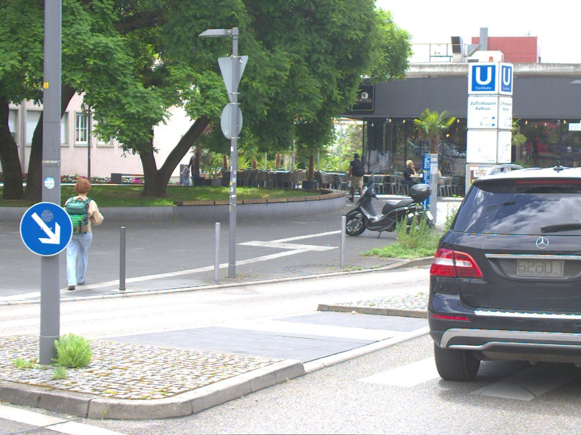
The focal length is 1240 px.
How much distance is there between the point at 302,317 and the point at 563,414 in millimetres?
6542

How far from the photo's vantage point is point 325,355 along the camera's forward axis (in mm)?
11618

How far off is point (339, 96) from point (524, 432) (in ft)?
77.1

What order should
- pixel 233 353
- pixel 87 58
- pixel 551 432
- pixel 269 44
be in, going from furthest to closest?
pixel 269 44 → pixel 87 58 → pixel 233 353 → pixel 551 432

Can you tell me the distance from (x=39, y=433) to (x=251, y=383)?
6.42ft

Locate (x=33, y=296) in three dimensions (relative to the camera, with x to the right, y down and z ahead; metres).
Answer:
(-3.53, 1.08, 17.09)

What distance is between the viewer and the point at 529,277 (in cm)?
883

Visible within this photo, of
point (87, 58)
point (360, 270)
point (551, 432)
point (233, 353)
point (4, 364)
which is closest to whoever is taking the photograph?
point (551, 432)

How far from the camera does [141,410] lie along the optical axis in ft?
26.5

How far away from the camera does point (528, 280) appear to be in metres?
8.83

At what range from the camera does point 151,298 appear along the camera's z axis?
692 inches

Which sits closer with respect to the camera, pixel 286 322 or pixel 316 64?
pixel 286 322

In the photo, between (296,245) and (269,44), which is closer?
(296,245)

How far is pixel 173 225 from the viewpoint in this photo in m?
29.8

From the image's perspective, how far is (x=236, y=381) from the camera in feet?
30.4

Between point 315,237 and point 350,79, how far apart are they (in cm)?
527

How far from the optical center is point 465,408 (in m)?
9.00

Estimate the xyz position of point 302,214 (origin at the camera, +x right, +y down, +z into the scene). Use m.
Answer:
(0.33, -0.07, 34.24)

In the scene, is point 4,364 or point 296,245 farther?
point 296,245

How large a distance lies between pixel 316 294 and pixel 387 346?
6273 mm

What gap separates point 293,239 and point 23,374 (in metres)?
18.1

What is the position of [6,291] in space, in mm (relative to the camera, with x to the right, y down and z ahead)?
(-3942, 1031, 17282)

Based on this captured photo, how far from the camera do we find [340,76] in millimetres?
30989
